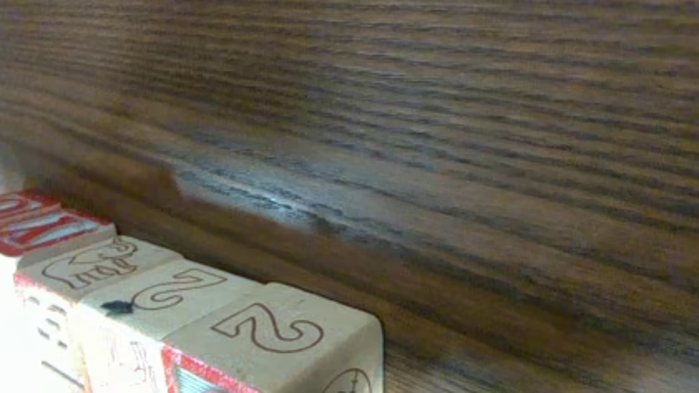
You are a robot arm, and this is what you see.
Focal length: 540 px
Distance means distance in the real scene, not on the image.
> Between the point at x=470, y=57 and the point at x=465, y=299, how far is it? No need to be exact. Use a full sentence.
The segment joining the point at x=465, y=299 and the point at x=470, y=57 has a length of 0.04 meters.
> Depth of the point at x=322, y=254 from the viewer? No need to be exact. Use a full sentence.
From the viewpoint of this photo, the point at x=322, y=254 is 0.11 meters away.
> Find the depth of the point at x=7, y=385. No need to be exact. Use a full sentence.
The depth at the point at x=7, y=385 is 0.26 meters.
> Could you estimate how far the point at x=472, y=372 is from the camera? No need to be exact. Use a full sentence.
The photo places the point at x=472, y=372 at a depth of 0.09 meters.
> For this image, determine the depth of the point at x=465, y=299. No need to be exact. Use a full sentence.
In camera coordinates, the point at x=465, y=299 has a depth of 0.09 meters.
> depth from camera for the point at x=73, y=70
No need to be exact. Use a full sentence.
By my estimate, the point at x=73, y=70 is 0.15 meters from the camera.
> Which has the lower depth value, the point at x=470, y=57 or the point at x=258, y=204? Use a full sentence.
In the comparison between the point at x=470, y=57 and the point at x=258, y=204, the closer to the camera is the point at x=470, y=57.
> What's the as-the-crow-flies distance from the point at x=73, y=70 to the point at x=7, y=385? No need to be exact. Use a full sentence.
The direct distance between the point at x=73, y=70 and the point at x=7, y=385 works out to 0.19 meters.
